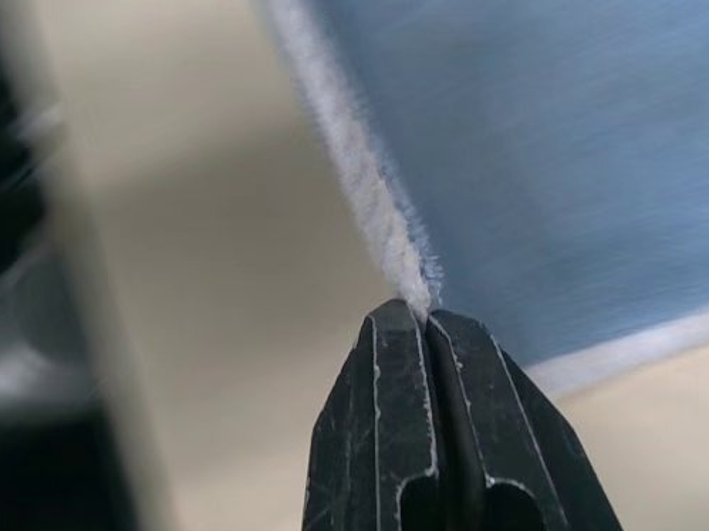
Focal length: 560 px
[request] Checking: how far is the spot at pixel (489,166) from my camera right now? (Unit: cm) Answer in JSON.
[reply] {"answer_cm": 16.0}
[request] What is the distance between the spot at pixel (395,442) and the spot at pixel (489,166), measured point to point? (Unit: cm) Answer in JSON.
[reply] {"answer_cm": 11.5}
[request] I want to know how far the spot at pixel (479,463) is from the camera. (Unit: cm) Answer in JSON.
[reply] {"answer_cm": 6.0}
[request] Need the closer of the spot at pixel (661,413) and the spot at pixel (395,442) to the camera. Answer in JSON.
[reply] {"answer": "spot at pixel (395,442)"}
[request] Which of the spot at pixel (320,446) or the spot at pixel (112,296) is the shorter distance from the camera? Answer in JSON.
[reply] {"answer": "spot at pixel (320,446)"}
[request] How far from the camera would you say the spot at pixel (54,155) is? (Unit: cm) Answer in JSON.
[reply] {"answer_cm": 18.7}
[request] Please compute the straight-line distance between the spot at pixel (320,446) and the spot at pixel (112,296). (Unit: cm) Answer in JSON.
[reply] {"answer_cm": 12.7}
